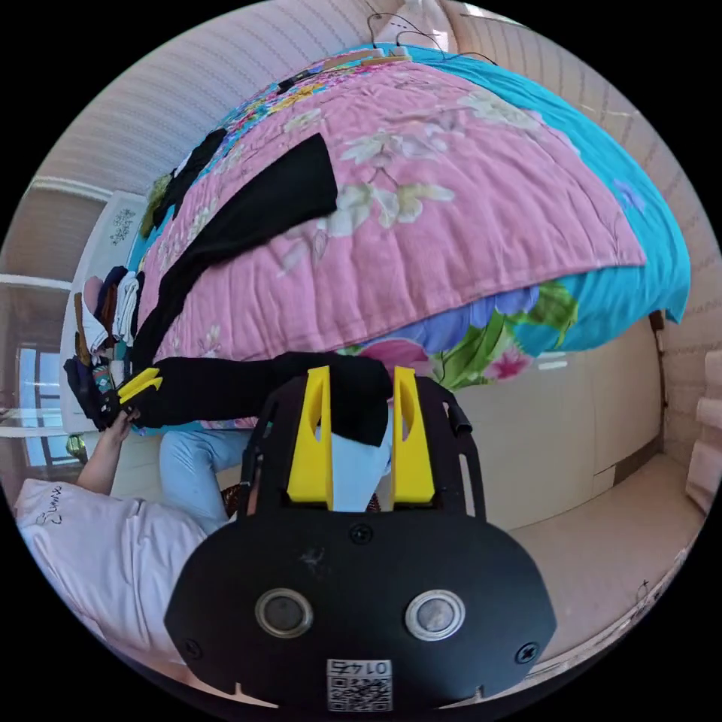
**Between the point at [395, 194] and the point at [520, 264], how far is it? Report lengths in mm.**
137 mm.

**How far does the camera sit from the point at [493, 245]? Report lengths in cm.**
13.3 cm.

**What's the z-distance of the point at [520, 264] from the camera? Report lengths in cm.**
12.6 cm.

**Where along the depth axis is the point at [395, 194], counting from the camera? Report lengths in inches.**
6.7 in.

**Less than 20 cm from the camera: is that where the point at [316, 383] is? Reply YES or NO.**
YES.

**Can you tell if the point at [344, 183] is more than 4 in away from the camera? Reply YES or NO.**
YES.

